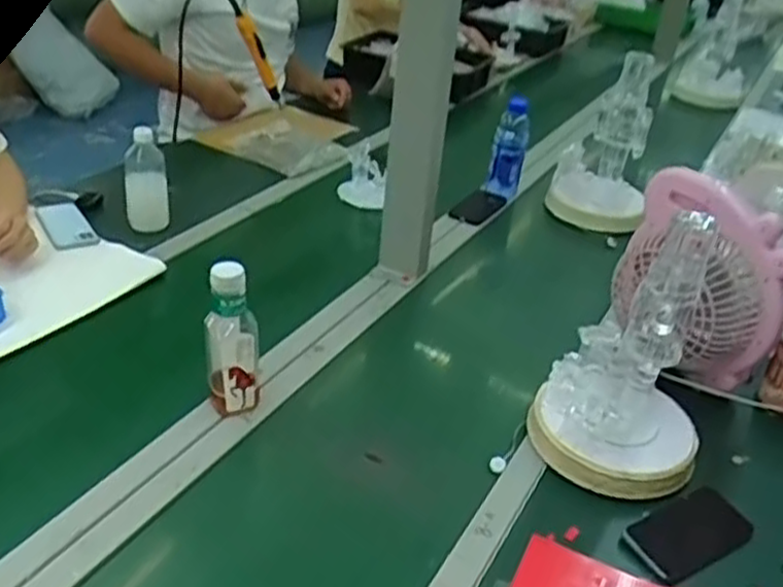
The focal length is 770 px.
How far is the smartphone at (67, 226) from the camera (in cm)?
139.6
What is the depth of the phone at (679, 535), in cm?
89.7
